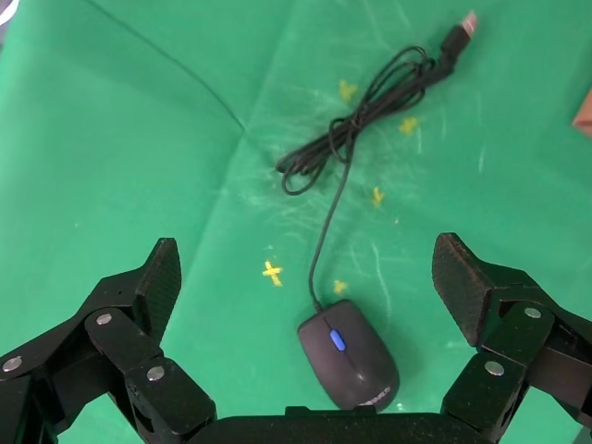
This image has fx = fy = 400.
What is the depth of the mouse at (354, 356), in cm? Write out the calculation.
Actual size ≈ 6.0 cm
Endpoints: (318, 380), (382, 340)
Size in the image = √((382 - 318)² + (380 - 340)²) = 75 px
Distance from the camera = focal length × actual size / size in the image = 400 × 6.0 / 75 = 32.0 cm
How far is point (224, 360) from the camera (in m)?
0.327
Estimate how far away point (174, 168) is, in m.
0.280
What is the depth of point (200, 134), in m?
0.277
